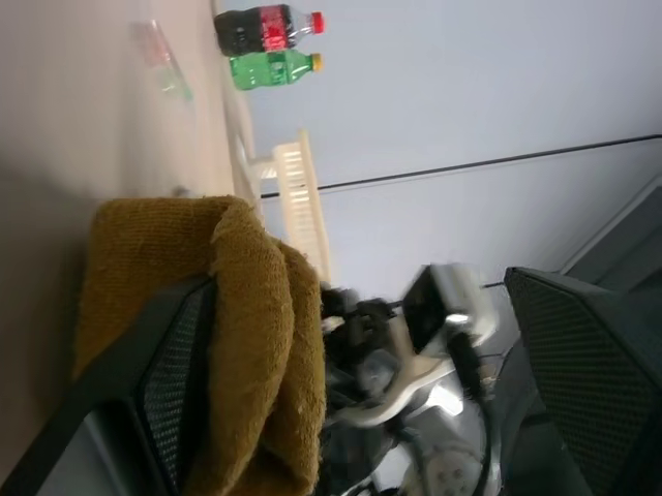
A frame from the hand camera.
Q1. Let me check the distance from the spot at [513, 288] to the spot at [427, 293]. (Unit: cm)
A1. 11.3 centimeters

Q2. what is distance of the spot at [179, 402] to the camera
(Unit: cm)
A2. 6.8 centimeters

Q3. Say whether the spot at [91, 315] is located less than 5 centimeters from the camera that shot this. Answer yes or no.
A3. no

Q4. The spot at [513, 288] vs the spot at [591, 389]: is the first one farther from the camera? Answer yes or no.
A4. yes

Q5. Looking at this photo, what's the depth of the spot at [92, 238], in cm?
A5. 10.5 centimeters

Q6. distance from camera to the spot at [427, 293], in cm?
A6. 21.6 centimeters

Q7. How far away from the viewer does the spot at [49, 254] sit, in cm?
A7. 10.6 centimeters

